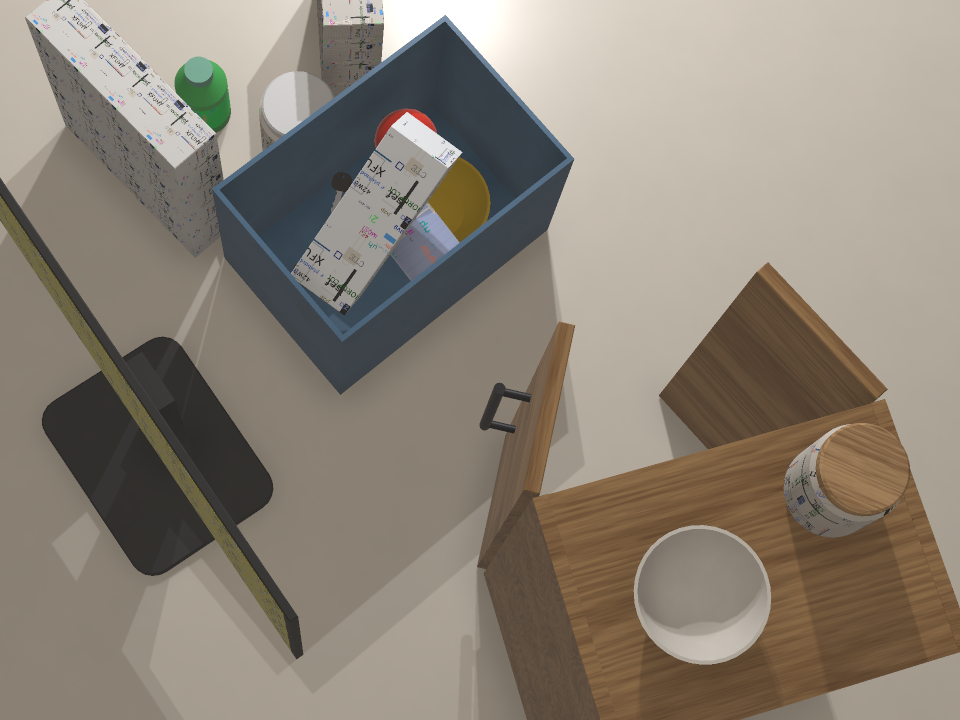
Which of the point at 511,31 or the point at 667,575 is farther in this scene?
the point at 511,31

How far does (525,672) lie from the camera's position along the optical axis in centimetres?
174.0

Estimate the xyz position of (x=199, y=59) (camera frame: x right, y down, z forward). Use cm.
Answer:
(-29.8, -31.9, 185.7)

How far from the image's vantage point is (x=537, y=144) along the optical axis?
5.888 feet

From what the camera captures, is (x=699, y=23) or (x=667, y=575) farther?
(x=699, y=23)

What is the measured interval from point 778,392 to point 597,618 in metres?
0.35

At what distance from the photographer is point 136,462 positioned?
184.9 centimetres

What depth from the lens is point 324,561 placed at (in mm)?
1849

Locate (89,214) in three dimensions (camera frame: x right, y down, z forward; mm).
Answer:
(-429, -160, 1923)

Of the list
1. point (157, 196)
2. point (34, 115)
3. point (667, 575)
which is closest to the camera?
point (667, 575)

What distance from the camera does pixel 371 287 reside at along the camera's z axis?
75.84 inches

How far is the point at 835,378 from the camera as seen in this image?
1.50 meters

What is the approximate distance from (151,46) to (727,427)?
0.78 m

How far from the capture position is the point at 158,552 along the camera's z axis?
5.994 ft

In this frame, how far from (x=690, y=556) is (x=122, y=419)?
71.5 cm

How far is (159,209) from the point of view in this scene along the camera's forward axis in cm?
187.3

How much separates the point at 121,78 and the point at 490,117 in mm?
399
